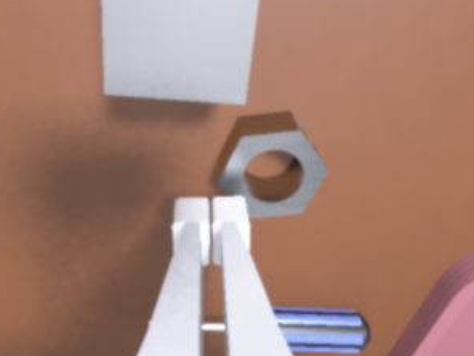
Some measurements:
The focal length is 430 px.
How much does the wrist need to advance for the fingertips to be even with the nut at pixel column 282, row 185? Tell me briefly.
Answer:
Approx. 1.7 centimetres.
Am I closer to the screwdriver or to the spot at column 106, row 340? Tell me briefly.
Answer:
That would be the screwdriver.
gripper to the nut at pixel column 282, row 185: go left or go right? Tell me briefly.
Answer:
Confirmed: right.
